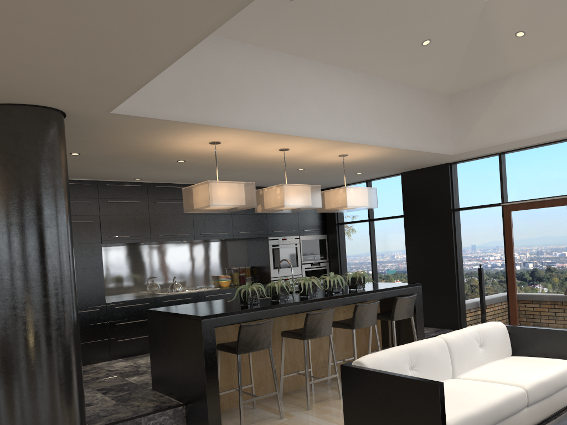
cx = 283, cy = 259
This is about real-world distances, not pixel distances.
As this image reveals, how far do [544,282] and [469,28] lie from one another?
329 cm

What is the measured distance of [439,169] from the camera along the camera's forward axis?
7.42 m

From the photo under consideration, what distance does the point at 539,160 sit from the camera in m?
6.37

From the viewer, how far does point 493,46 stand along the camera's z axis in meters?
5.52

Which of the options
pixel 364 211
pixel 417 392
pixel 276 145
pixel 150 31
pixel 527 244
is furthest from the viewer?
pixel 364 211

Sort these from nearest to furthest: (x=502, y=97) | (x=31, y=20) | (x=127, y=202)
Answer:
(x=31, y=20) < (x=502, y=97) < (x=127, y=202)

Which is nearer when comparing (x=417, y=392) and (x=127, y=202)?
(x=417, y=392)

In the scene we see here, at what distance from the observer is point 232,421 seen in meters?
4.64

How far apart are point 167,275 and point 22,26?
234 inches

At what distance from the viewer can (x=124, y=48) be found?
8.74 feet

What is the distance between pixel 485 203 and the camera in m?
6.98

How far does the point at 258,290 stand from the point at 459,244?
3846 millimetres

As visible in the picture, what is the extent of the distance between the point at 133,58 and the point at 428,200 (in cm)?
572

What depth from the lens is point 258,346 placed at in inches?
177

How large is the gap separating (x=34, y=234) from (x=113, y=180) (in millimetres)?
3562

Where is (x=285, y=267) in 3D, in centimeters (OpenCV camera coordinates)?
(4, 15, 876)

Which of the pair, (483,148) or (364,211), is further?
(364,211)

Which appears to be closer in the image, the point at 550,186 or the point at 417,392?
the point at 417,392

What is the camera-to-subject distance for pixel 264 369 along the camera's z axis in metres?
5.31

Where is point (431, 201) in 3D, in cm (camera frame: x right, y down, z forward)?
(229, -90, 756)

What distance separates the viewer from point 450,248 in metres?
7.35

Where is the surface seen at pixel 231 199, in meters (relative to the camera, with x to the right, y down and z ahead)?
(-0.51, -0.59, 4.78)

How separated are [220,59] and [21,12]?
93.8 inches
